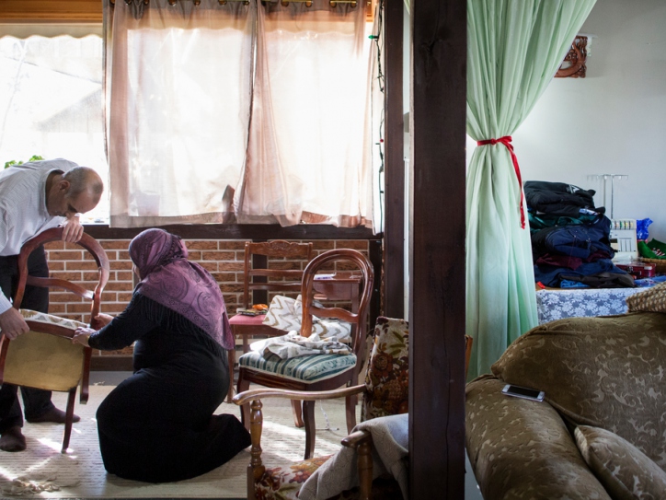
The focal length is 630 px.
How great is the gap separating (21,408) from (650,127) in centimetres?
453

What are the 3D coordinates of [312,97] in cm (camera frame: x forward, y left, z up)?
(438, 15, 107)

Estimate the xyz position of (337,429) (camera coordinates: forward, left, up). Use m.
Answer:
(3.34, -0.02, -0.96)

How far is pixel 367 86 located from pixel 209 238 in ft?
5.10

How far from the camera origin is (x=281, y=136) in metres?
4.38

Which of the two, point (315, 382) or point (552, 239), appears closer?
point (315, 382)

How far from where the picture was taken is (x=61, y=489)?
102 inches

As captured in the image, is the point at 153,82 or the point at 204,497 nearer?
the point at 204,497

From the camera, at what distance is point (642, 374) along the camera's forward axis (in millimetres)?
1940

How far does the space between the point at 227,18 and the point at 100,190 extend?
6.20ft

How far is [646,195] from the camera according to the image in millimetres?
4555

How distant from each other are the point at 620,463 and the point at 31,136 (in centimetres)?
432

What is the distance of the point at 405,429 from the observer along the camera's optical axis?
1.79m

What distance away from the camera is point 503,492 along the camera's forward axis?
4.65 ft

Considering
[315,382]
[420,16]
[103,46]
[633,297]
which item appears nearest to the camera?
[420,16]

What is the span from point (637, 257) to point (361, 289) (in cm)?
182

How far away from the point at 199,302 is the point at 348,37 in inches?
98.5

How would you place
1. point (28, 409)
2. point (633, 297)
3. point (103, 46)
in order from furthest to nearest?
point (103, 46), point (28, 409), point (633, 297)

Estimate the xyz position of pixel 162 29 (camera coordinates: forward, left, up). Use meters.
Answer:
(4.28, 1.18, 1.52)

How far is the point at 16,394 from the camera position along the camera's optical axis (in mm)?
3120

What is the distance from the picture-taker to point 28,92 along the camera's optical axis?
4410mm

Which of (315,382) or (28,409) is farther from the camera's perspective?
(28,409)

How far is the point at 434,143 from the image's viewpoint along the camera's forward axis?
1593 mm
